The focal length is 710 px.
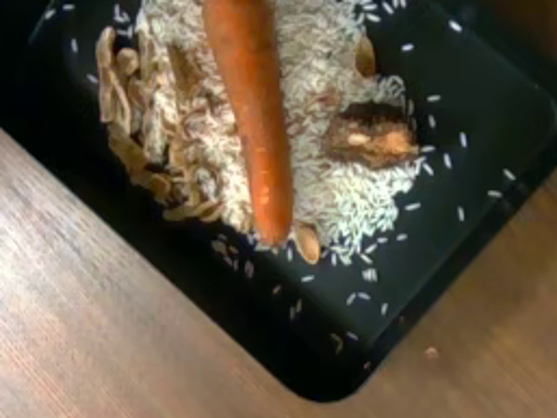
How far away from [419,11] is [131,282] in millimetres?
211

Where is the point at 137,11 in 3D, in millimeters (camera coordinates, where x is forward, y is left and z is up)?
(381, 71, 100)

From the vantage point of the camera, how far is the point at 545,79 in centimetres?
30.8

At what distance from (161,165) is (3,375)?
0.575ft

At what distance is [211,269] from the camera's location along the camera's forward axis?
37.5cm

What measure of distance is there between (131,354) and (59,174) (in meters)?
0.11

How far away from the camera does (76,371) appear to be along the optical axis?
42.1 cm

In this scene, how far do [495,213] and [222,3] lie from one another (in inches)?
6.23

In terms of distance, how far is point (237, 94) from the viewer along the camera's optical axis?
33.8 cm

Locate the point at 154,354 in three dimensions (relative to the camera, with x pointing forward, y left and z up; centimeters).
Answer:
(40.1, 6.8, -8.2)

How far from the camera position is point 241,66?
0.33 metres

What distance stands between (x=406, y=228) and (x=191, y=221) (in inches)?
4.43

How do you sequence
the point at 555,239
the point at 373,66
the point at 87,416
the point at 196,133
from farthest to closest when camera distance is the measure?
the point at 87,416
the point at 196,133
the point at 373,66
the point at 555,239

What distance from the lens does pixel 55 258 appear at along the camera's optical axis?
1.374ft

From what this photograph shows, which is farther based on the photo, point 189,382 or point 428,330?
point 189,382

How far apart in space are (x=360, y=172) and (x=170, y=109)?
0.10m

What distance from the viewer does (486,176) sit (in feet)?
1.07

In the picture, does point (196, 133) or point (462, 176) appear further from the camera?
point (196, 133)

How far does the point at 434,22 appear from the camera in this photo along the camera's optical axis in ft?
1.07

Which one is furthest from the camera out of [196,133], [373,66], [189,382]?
[189,382]

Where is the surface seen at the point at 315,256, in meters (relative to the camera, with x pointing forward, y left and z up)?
(0.356, -0.019, -0.024)

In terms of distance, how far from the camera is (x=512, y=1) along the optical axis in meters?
0.32

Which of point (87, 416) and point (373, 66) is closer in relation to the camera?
point (373, 66)
